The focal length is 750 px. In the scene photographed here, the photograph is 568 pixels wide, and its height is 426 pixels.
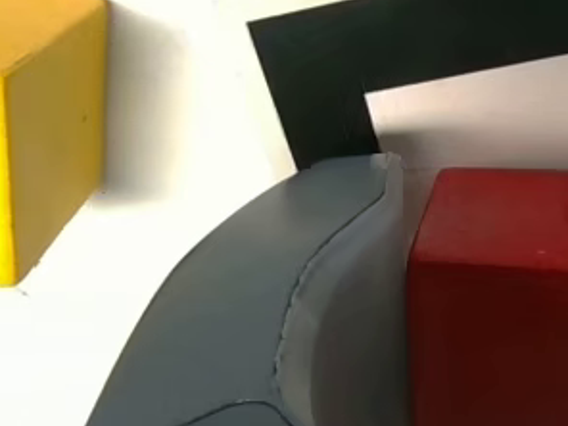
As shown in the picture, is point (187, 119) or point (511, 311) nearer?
point (511, 311)

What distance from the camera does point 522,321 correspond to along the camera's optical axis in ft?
0.37

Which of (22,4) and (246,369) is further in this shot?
(22,4)

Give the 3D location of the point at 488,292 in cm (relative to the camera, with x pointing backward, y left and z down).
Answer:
(-11.2, -3.1, 1.2)

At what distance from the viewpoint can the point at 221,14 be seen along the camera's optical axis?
0.14 meters

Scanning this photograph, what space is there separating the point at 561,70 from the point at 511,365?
0.06 meters

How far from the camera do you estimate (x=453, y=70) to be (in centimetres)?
13.9

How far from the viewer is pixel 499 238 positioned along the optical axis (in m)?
0.12

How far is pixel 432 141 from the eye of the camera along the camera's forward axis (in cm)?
14.8

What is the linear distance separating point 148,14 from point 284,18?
0.03m

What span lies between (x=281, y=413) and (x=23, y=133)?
7.2cm

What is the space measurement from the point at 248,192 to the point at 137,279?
0.126 ft

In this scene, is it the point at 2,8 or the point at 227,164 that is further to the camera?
the point at 227,164

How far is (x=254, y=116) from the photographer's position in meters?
0.15

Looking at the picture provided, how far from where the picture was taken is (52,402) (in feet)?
0.69

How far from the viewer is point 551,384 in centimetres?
11.4

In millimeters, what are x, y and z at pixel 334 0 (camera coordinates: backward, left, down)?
(-137, -10, -39)

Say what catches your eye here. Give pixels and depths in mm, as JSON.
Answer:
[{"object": "red cube", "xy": [532, 307], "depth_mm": 111}]
